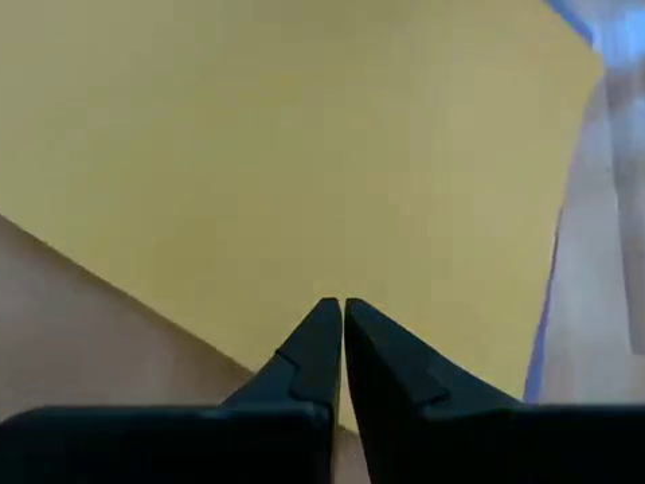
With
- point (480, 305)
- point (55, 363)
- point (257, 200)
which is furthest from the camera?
point (480, 305)

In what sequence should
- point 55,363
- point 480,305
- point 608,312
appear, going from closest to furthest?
point 55,363, point 480,305, point 608,312

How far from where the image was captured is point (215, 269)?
0.438ft

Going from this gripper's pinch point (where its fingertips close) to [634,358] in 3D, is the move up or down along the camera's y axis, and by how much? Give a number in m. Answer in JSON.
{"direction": "down", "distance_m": 0.039}

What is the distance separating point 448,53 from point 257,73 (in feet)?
0.324

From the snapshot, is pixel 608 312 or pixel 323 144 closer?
pixel 323 144

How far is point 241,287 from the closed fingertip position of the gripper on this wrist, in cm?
4.1

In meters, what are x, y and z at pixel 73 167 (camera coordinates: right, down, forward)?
(-0.072, -0.021, 0.122)

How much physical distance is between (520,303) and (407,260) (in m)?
0.060

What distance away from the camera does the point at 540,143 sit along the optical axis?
0.721 feet

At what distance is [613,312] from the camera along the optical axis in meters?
0.226

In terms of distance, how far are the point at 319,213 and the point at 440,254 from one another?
5.4 cm

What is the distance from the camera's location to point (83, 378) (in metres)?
0.111

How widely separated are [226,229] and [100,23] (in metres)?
0.077

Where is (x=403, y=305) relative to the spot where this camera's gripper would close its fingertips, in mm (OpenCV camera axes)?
(24, 3, 50)

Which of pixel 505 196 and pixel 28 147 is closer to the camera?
pixel 28 147

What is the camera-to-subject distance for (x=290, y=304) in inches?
5.57

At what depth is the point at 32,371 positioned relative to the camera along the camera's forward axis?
0.349 feet

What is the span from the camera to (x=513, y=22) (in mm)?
235

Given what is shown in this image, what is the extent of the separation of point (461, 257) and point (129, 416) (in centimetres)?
16.2

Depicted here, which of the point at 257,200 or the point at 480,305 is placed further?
the point at 480,305

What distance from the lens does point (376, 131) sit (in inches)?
6.88

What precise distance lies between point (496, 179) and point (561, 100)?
78 millimetres

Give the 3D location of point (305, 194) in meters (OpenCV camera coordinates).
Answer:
(-0.006, -0.017, 0.154)

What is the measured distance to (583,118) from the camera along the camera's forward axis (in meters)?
0.258

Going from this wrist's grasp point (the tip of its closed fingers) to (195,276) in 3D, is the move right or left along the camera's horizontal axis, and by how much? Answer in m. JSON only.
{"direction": "left", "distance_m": 0.044}

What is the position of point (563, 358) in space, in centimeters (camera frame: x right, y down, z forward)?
(10.9, 5.3, 20.0)
